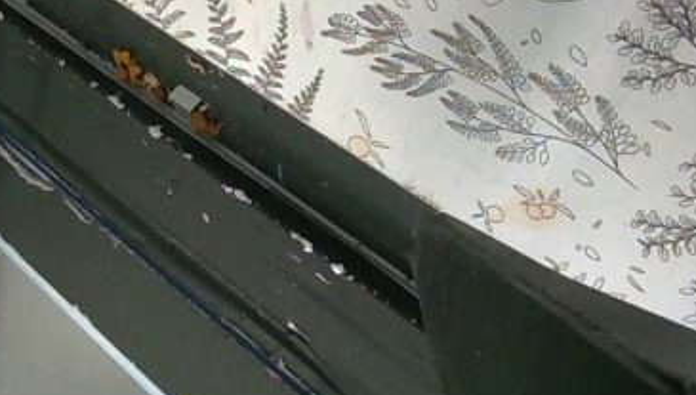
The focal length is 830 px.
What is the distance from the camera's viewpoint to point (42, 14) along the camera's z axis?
396mm

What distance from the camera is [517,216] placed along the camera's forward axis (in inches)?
10.99

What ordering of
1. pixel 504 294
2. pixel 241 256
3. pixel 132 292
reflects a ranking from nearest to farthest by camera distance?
pixel 504 294 → pixel 241 256 → pixel 132 292

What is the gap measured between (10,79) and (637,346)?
1.207ft

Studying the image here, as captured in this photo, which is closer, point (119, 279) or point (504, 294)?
point (504, 294)

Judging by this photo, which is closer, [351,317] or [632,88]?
[632,88]

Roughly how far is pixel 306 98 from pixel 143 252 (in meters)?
0.120

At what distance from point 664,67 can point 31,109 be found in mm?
284

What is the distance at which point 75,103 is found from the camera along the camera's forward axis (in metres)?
0.372

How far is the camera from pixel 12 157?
1.320 ft

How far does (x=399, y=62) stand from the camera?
283mm

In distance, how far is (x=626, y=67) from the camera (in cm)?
24.8

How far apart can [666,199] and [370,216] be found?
108 millimetres

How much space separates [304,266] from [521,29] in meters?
0.125

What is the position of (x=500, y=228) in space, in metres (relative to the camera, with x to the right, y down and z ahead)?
(0.047, 0.009, 0.283)

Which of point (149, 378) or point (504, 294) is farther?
point (149, 378)

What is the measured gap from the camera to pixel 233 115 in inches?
13.69

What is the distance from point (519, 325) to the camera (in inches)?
4.35

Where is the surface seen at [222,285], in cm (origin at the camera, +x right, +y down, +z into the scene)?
(-5.5, 3.7, 35.4)

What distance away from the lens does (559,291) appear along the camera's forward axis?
110 millimetres

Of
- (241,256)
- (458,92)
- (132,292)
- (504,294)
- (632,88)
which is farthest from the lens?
(132,292)

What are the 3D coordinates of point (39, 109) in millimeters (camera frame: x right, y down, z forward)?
(-153, -43, 388)

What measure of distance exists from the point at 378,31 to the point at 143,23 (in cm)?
12.7
